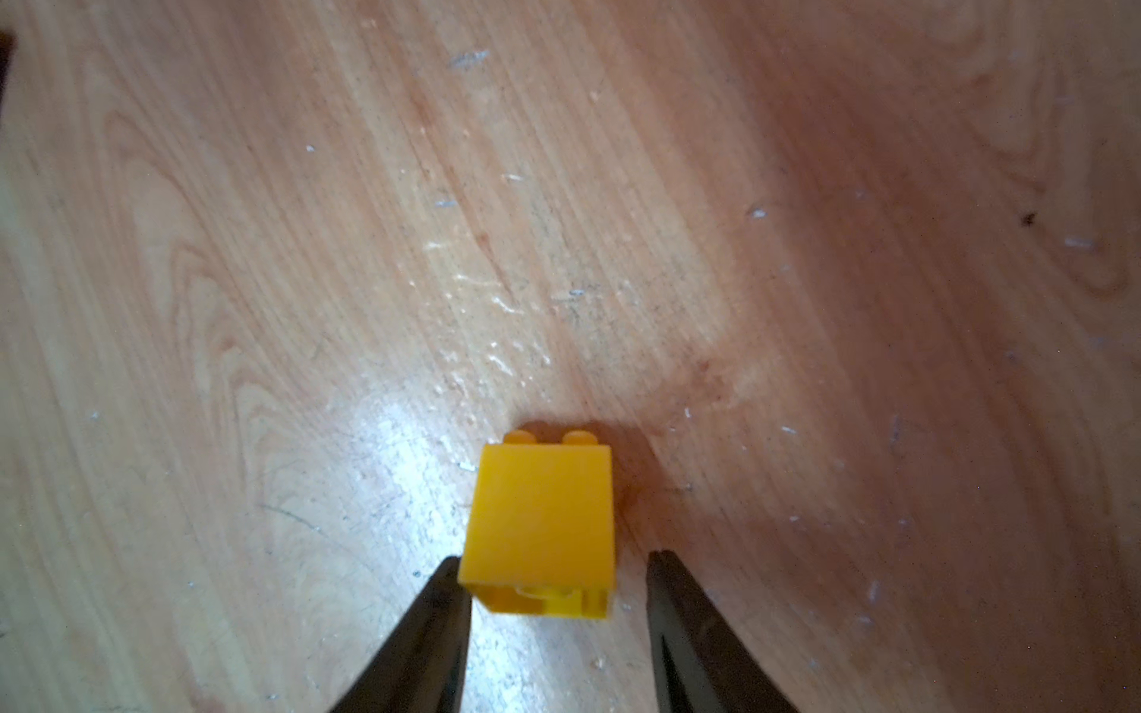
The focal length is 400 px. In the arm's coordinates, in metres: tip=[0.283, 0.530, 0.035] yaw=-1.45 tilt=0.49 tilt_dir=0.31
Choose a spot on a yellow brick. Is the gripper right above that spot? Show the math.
Yellow brick: at (544, 525)
Where the gripper would land: (566, 542)
Offset right in the picture ≈ -0.003 m
Offset up in the picture ≈ 0.015 m
Picture right, in the arm's axes = (cos(yaw), sin(yaw)) = (cos(-1.45), sin(-1.45)) = (0.121, -0.993)
Picture up, in the arm's axes = (-sin(yaw), cos(yaw)) = (0.993, 0.121)
Move = offset right × picture right + offset up × picture up = -0.003 × (0.121, -0.993) + 0.015 × (0.993, 0.121) = (0.015, 0.005) m
Goal = tip + move = (0.283, 0.530) + (0.015, 0.005) = (0.298, 0.535) m
Length of the move = √(0.015² + 0.005²) = 0.016 m
Lined up (within 0.02 m)? 0.016 < 0.02, so yes
